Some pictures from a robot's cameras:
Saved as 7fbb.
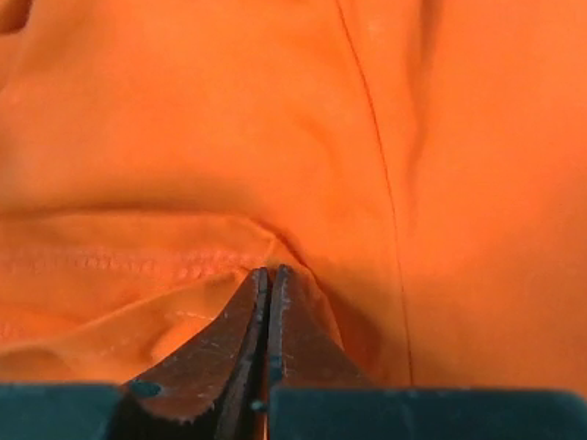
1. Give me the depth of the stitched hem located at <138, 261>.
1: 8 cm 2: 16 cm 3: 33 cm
2: 16 cm
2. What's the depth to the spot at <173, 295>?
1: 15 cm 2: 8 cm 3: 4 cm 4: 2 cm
1: 15 cm
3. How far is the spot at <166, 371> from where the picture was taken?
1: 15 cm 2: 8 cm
2: 8 cm
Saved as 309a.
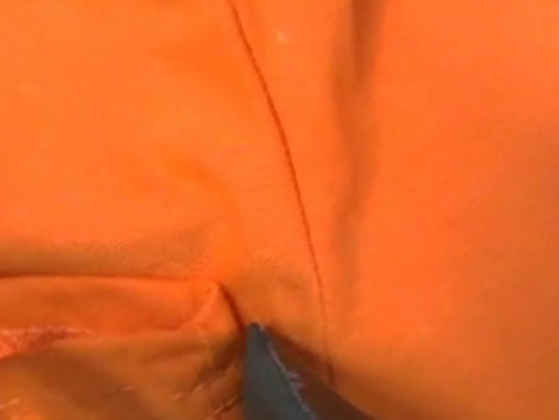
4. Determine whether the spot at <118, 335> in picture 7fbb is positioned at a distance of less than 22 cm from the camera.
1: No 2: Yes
2: Yes
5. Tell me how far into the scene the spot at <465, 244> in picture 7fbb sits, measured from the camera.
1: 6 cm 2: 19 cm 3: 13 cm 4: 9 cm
3: 13 cm
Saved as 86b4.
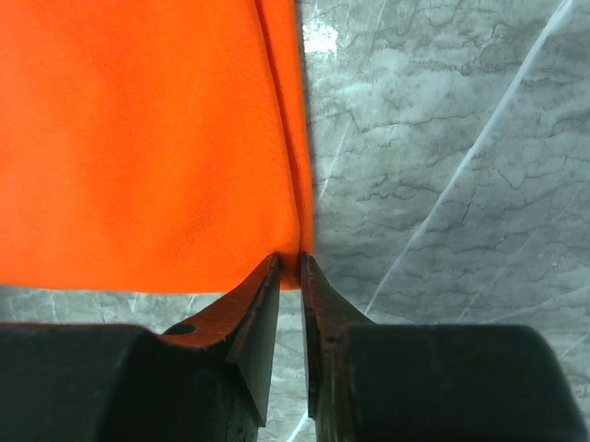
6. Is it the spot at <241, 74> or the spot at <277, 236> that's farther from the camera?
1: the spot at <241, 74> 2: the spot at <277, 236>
2: the spot at <277, 236>
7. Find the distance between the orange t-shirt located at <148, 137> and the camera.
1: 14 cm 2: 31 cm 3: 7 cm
1: 14 cm
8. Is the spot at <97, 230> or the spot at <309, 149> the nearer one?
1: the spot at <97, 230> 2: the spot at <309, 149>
2: the spot at <309, 149>
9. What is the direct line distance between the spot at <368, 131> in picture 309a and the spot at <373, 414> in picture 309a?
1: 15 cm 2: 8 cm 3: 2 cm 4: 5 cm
4: 5 cm
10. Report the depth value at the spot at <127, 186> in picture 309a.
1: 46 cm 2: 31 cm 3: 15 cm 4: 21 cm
3: 15 cm
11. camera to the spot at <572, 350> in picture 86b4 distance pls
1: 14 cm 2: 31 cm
1: 14 cm
